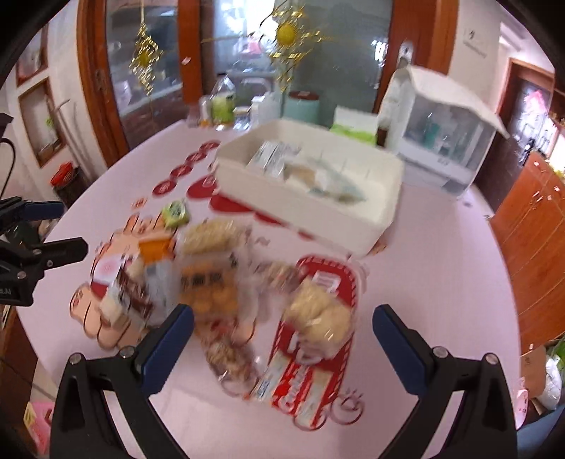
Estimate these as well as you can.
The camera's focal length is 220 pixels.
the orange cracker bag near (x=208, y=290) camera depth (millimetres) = 231
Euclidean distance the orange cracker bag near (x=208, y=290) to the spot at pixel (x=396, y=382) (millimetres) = 261
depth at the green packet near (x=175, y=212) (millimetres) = 340
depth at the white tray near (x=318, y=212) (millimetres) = 294
